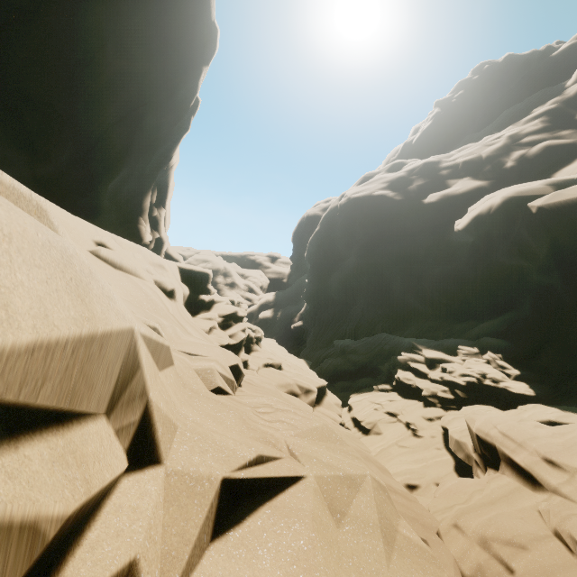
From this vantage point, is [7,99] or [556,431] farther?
[7,99]

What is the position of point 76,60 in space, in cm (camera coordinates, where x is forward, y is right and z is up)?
(1277, -939, 1007)

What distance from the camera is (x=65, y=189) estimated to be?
50.5 feet

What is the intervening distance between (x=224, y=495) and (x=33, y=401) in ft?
4.97

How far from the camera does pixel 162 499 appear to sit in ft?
4.95

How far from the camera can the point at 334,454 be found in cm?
311

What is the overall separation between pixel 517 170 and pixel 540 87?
100ft

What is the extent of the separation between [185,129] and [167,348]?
21.7 meters

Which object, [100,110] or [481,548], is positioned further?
[100,110]

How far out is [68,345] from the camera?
806mm

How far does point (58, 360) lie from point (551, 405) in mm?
20193

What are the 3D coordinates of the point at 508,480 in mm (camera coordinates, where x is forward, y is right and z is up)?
(8828, 6745, -5890)

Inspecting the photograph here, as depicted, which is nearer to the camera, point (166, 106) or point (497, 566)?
point (497, 566)

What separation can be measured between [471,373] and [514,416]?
6.88 m

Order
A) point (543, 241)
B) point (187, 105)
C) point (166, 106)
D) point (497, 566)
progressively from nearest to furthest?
point (497, 566) → point (166, 106) → point (187, 105) → point (543, 241)

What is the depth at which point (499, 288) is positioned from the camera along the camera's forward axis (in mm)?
23062

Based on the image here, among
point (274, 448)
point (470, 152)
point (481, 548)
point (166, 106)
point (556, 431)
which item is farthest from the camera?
point (470, 152)

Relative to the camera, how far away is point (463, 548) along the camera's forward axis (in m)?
7.34

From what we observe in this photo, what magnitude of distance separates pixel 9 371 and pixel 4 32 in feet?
55.9

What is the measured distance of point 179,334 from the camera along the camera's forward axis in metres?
4.87

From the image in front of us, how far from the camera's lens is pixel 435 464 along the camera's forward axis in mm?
12570

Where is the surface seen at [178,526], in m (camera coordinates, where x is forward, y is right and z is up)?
(1.46, -0.55, -1.21)

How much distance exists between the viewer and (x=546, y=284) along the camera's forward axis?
2012 centimetres
